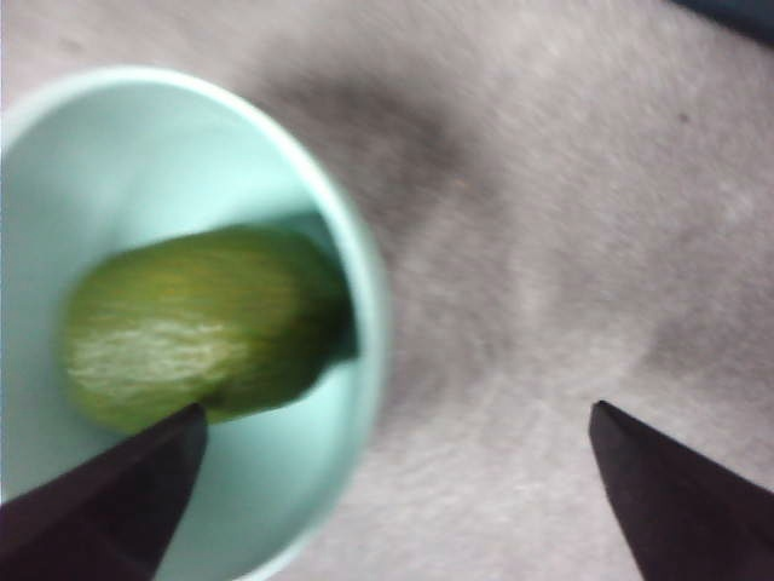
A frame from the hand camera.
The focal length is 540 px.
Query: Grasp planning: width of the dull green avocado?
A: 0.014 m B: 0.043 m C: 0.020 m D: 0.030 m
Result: B
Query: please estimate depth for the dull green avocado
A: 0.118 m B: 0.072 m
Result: A
